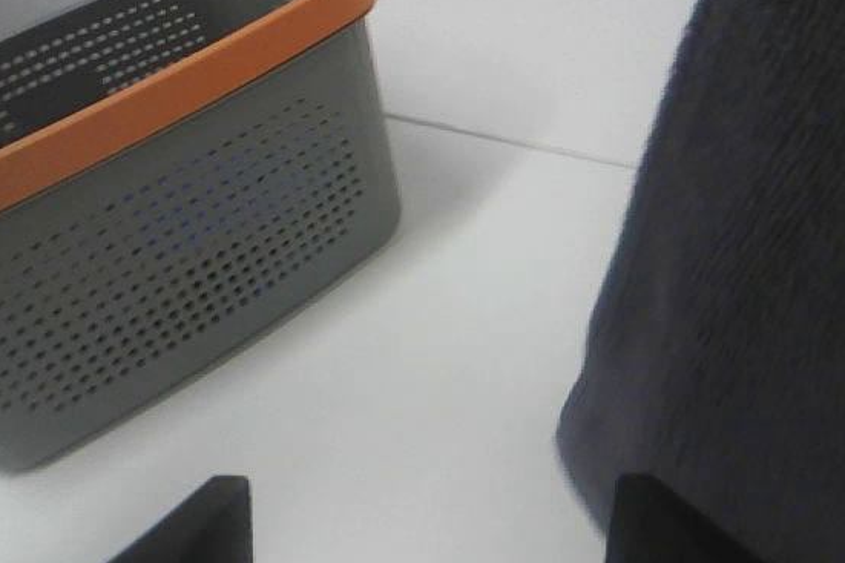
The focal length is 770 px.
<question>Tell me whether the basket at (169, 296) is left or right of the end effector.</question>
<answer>left</answer>
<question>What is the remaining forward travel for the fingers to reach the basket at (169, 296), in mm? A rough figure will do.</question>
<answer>322</answer>
